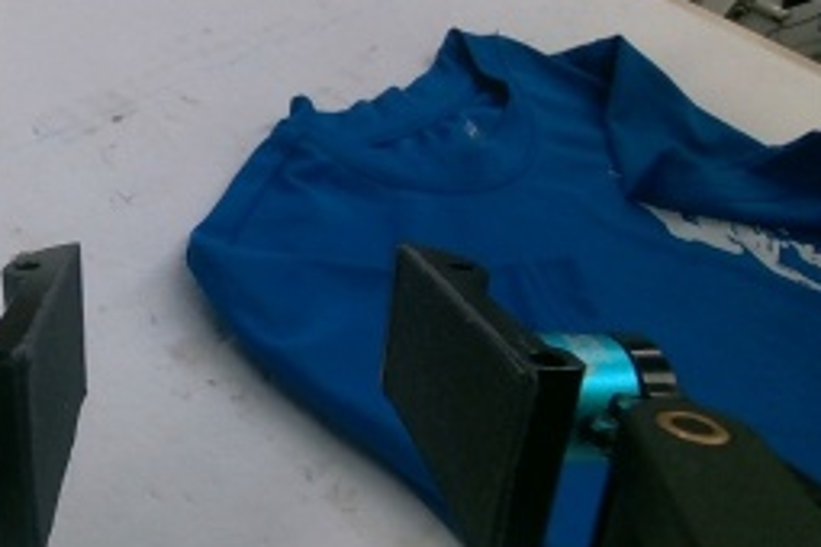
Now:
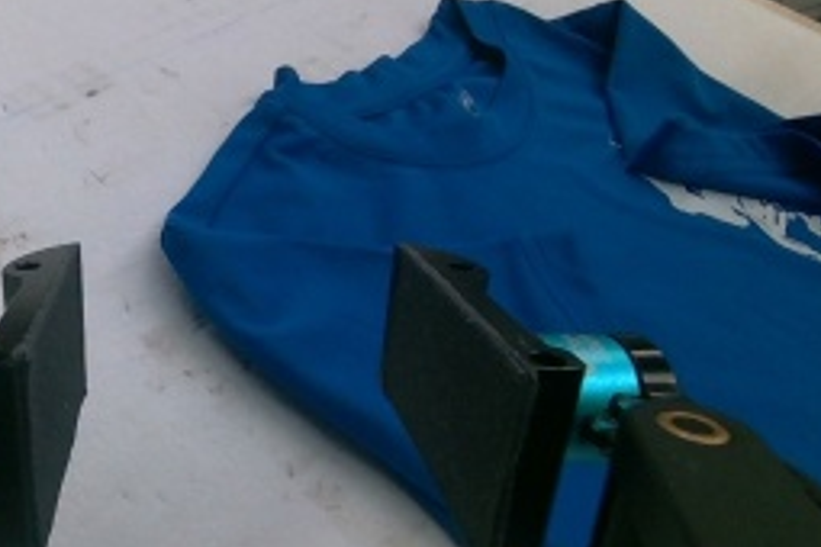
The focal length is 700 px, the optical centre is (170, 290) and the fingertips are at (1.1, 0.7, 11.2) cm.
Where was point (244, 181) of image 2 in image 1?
[263, 203]
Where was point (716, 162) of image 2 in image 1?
[710, 191]
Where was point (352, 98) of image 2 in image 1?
[363, 126]
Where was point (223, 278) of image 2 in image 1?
[244, 293]
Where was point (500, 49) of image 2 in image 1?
[504, 82]
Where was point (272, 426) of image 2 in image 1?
[291, 432]
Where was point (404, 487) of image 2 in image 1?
[415, 491]
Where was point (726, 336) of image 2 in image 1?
[722, 357]
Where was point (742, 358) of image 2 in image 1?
[738, 378]
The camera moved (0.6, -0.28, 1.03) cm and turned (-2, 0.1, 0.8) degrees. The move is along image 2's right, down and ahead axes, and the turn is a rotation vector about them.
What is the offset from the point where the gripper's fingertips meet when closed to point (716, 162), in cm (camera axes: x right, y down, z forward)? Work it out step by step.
Match in image 1: (710, 191)
Lens distortion: small
Corrected for the turn = (710, 191) rotated by (2, -0.1, -0.8) degrees = (710, 159)
Parallax in x = 710 - 716 = -6 px, too small to triangulate
Depth ~ 27.3 cm
Right of the camera ~ 21.6 cm
Down from the camera ~ -5.1 cm
From the fingertips = (right, down, depth) - fingertips = (21.6, -5.1, 27.3) - (1.1, 0.7, 11.2) = (20.5, -5.8, 16.1) cm
Between the fingers? no
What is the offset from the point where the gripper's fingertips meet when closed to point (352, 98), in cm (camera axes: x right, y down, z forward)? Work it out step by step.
Match in image 1: (363, 126)
Lens distortion: small
Corrected for the turn = (363, 126) rotated by (2, -0.1, -0.8) degrees = (361, 97)
Parallax in x = 361 - 352 = 9 px, too small to triangulate
Depth ~ 25.4 cm
Right of the camera = (x - centre x) * depth / focal length = (352 - 170) * 25.4 / 700 = 6.6 cm
Down from the camera = (y - centre y) * depth / focal length = (98 - 290) * 25.4 / 700 = -7.0 cm
From the fingertips = (right, down, depth) - fingertips = (6.6, -7.0, 25.4) - (1.1, 0.7, 11.2) = (5.5, -7.7, 14.2) cm
Between the fingers? no
